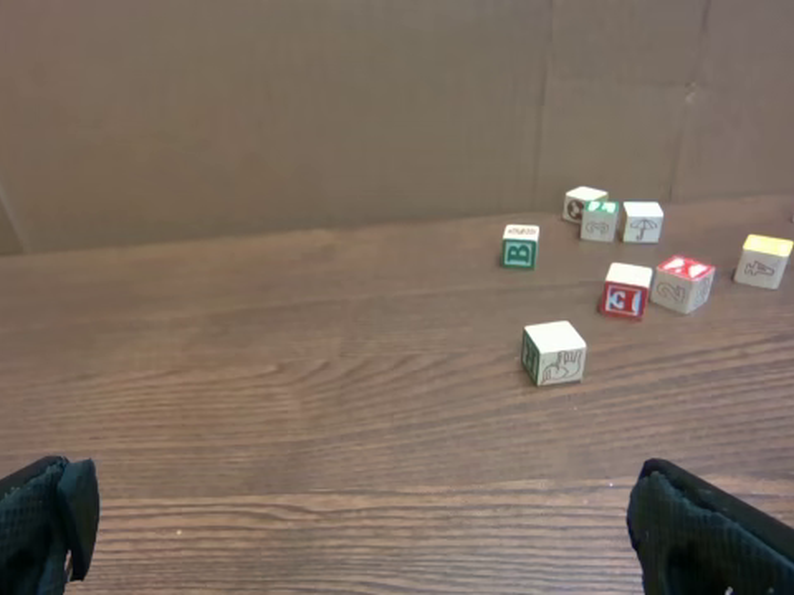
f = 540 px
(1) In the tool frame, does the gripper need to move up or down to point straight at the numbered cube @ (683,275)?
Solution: For pointing at the numbered cube @ (683,275), the required vertical shift in the end effector's frame is down.
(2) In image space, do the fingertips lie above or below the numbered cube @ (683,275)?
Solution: The fingertips appear below the numbered cube @ (683,275) in the photo.
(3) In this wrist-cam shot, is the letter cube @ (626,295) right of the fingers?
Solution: Yes.
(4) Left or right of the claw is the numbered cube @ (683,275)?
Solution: Relative to the end effector, the numbered cube @ (683,275) falls on the right.
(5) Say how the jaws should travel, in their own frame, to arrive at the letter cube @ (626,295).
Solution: In the tool frame, the offset from the fingertips to the letter cube @ (626,295) is 0.211 meters right, 0.101 meters down and 0.290 meters forward.
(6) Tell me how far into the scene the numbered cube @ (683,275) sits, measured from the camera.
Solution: From where the picture was taken, the numbered cube @ (683,275) is about 0.395 meters away.
